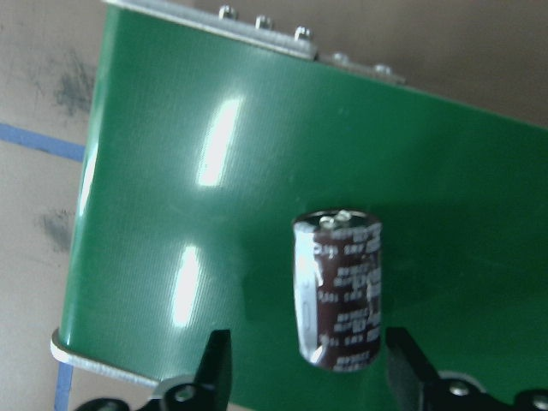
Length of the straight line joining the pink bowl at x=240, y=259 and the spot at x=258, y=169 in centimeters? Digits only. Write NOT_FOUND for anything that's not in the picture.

NOT_FOUND

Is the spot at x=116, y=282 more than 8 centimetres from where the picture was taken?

Yep

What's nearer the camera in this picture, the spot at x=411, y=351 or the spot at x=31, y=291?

spot at x=411, y=351

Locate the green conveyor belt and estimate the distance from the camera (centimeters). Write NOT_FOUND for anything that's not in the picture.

x=171, y=171, 15.4 centimetres

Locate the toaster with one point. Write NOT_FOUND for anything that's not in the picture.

NOT_FOUND

